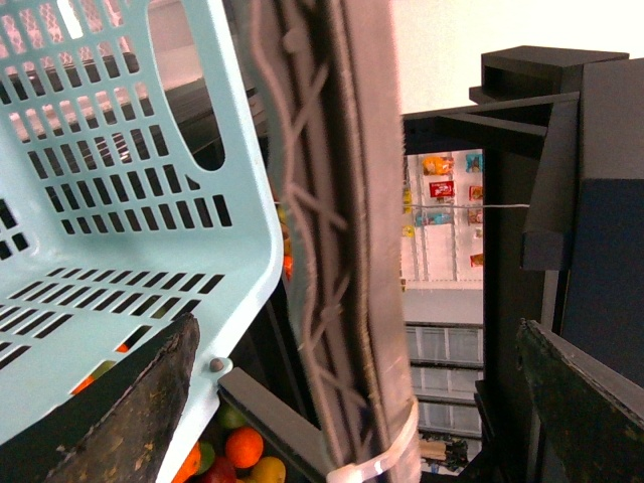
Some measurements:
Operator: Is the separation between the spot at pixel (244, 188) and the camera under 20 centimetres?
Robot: No
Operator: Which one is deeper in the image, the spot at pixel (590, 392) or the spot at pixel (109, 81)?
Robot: The spot at pixel (109, 81)
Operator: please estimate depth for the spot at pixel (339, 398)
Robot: About 8.5 centimetres
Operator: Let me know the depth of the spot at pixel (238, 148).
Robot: About 26.1 centimetres
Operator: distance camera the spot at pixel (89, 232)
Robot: About 32.9 centimetres
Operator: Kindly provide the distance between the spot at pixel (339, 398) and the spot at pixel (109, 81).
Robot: About 27.3 centimetres
